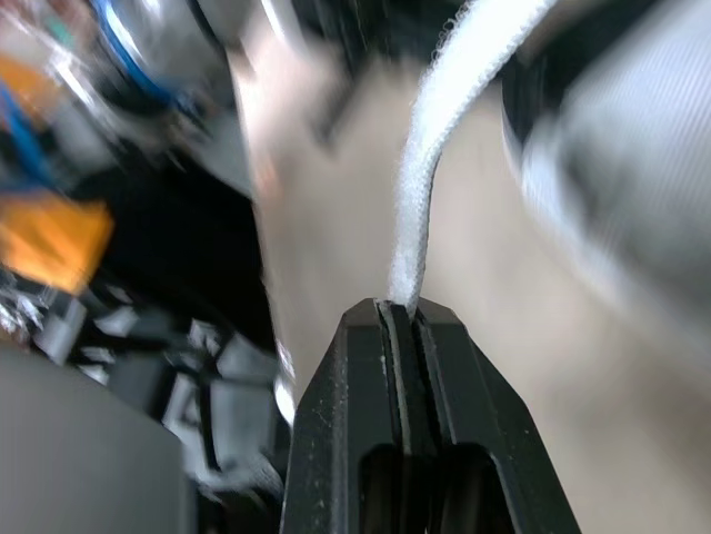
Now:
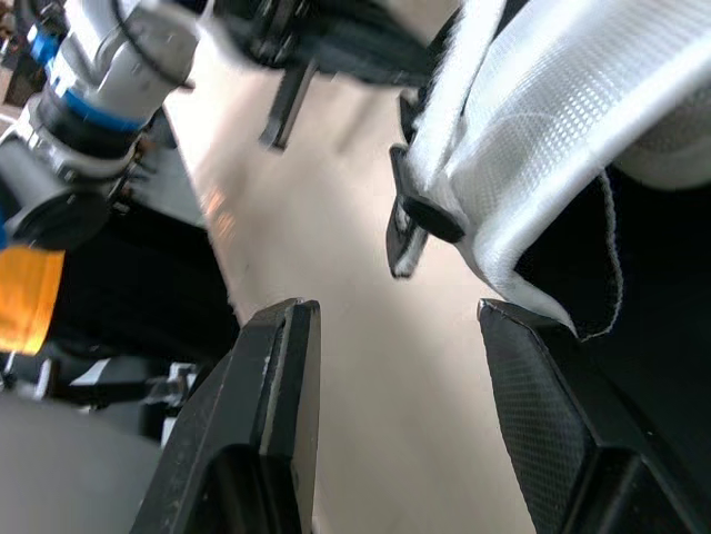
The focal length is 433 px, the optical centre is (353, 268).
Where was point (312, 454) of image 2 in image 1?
on the gripper
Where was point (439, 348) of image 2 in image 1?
hidden
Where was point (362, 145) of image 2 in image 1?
hidden
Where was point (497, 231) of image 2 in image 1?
moved
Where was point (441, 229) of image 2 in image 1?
moved
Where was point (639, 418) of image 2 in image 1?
on the gripper
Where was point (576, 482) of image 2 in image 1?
on the gripper
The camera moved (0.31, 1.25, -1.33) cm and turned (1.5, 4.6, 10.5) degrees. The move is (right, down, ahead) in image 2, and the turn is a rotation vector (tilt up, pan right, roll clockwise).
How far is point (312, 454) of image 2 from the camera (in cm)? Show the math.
Match in image 1: it moves with the camera, so can't triangulate
Depth ≈ 6.8 cm
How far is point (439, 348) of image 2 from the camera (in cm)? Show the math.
Match in image 1: hidden, so can't triangulate
Depth ≈ 15.9 cm
